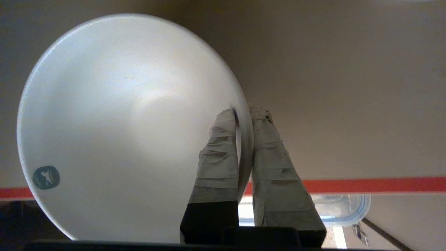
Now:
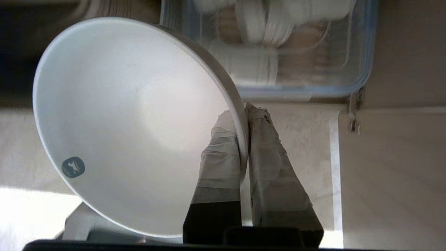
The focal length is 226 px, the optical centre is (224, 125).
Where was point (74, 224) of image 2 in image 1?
out of view
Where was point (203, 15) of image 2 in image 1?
hidden
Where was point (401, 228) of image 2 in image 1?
out of view
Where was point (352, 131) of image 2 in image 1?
[359, 237]
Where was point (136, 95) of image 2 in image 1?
moved
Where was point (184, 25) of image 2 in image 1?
hidden
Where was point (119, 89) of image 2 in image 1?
moved
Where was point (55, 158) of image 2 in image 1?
moved
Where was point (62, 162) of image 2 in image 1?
moved
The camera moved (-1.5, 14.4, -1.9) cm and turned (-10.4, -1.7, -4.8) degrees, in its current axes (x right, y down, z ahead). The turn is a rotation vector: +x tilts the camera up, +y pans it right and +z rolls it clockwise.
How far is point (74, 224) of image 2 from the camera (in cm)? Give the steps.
Match in image 1: out of view, so can't triangulate
Depth by eye ≈ 53.2 cm
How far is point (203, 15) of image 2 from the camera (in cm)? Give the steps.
Match in image 1: hidden, so can't triangulate
Depth by eye ≈ 41.2 cm
